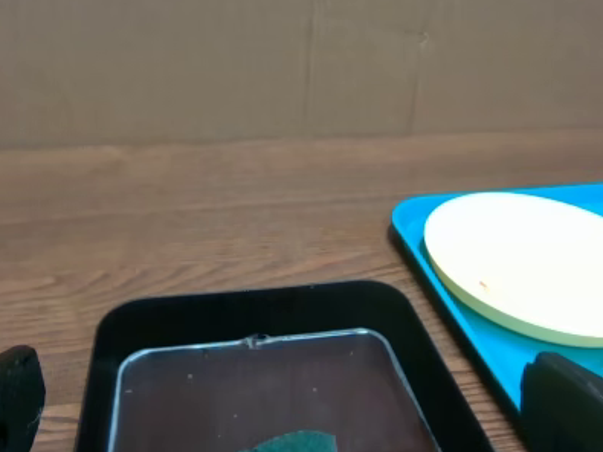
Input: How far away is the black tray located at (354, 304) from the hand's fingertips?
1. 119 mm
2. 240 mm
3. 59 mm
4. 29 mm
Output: 2
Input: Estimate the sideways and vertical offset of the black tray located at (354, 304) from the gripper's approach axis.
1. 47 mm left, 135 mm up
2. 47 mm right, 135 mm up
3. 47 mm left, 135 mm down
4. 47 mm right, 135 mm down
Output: 4
